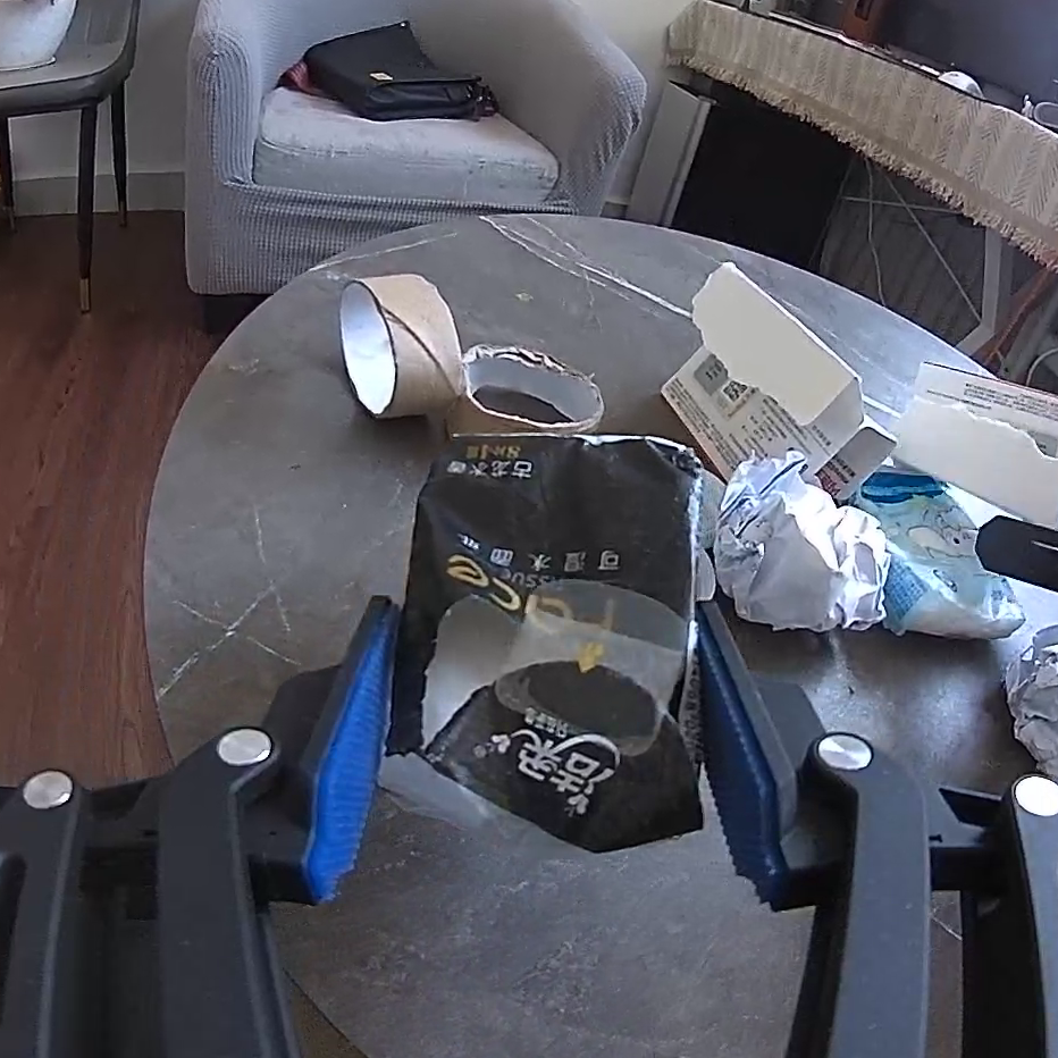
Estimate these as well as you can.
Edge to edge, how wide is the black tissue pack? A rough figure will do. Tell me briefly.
Approximately 5 cm.
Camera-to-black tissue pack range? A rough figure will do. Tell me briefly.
About 10 cm.
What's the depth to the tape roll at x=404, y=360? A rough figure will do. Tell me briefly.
The camera is 19 cm from the tape roll at x=404, y=360.
